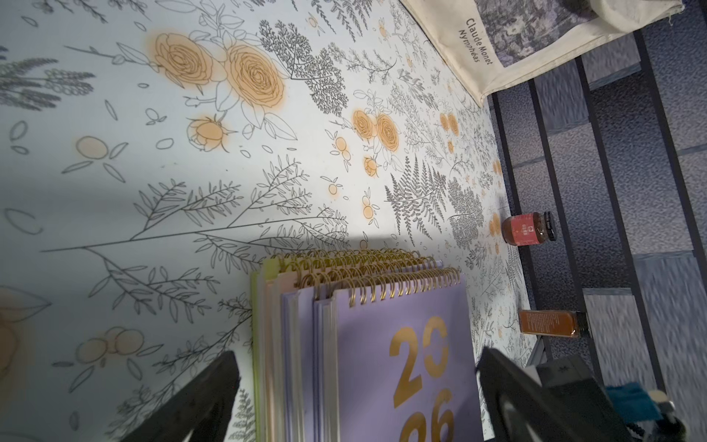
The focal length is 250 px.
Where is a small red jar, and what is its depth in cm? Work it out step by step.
Location: (530, 230)
Endpoints: (525, 214), (530, 245)
Apparent size = sqrt((530 - 525)^2 + (245 - 214)^2) = 31 px
Real size ≈ 6.1 cm
Distance = focal length * real size / apparent size = 250 * 6.1 / 31 = 49.2 cm
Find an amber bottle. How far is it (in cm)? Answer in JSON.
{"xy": [551, 324], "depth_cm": 47.7}
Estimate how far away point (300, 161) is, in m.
0.182
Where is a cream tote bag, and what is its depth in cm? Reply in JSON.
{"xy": [478, 46], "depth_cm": 42.8}
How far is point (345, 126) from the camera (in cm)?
22.6
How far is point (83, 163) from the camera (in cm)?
10.2
